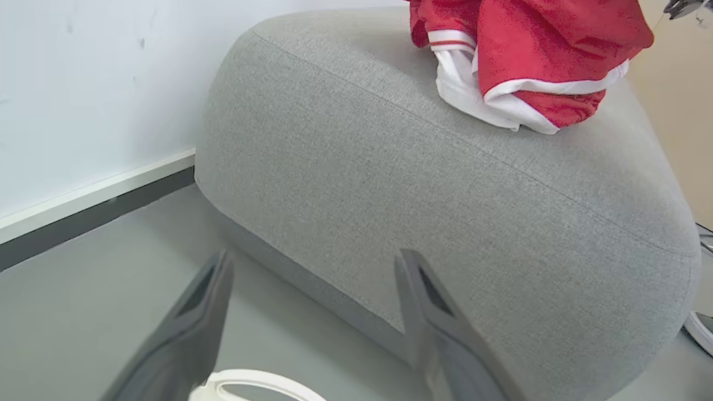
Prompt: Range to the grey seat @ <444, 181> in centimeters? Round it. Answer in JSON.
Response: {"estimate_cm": 40}

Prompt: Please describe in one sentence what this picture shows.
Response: A gripper's two grey fingers are in the foreground, facing a rounded grey upholstered seat with a red and white garment on top, beside a white wall.

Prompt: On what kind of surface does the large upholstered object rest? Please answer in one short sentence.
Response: It rests on a smooth grey floor.

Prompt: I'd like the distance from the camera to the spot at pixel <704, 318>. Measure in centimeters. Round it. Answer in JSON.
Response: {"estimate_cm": 87}

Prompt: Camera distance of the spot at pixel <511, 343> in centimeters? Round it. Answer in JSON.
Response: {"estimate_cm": 41}

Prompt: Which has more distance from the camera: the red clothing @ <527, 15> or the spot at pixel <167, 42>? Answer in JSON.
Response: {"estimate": "spot at pixel <167, 42>"}

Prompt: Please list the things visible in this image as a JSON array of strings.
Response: ["grey upholstered seat", "red and white garment", "white curved object", "gripper fingers", "white wall", "dark baseboard", "grey floor"]

